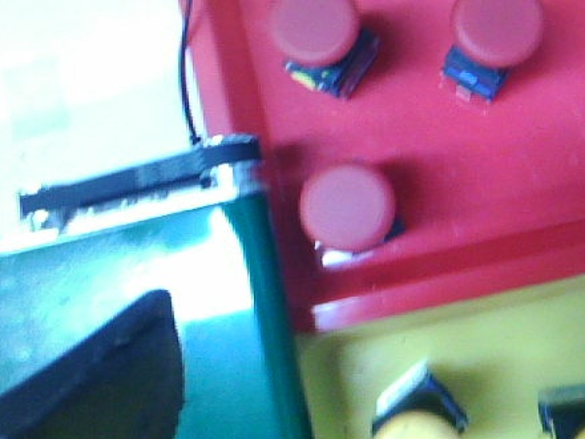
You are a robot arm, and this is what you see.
I can touch the yellow tray near (503,347) with my fingertips by moving 51 mm right, 133 mm down and 174 mm forward.
Centering the claw on the red button near (313,9) means moving it 36 mm left and 32 mm up.
For the fingertips to be even with the red button near (313,9), the arm must advance 174 mm.
